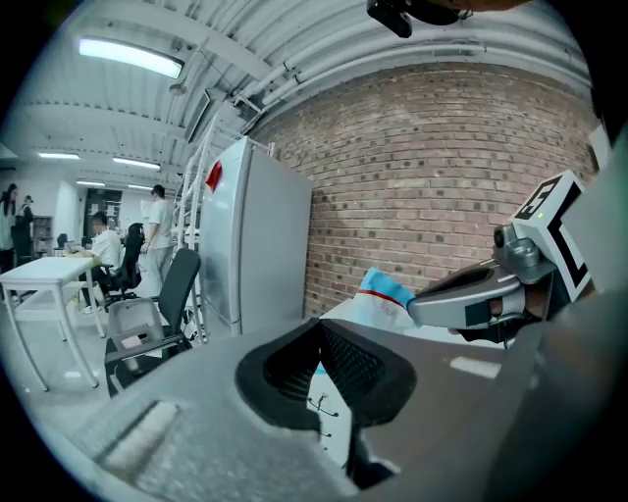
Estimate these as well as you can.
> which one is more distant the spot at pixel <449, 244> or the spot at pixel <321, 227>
The spot at pixel <321, 227>.
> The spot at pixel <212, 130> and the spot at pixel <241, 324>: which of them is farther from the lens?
The spot at pixel <212, 130>.
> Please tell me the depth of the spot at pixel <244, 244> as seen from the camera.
Roughly 60.5 cm.
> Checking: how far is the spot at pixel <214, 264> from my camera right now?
Roughly 63.7 cm.
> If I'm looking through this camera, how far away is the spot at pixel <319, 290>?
Roughly 100.4 cm.
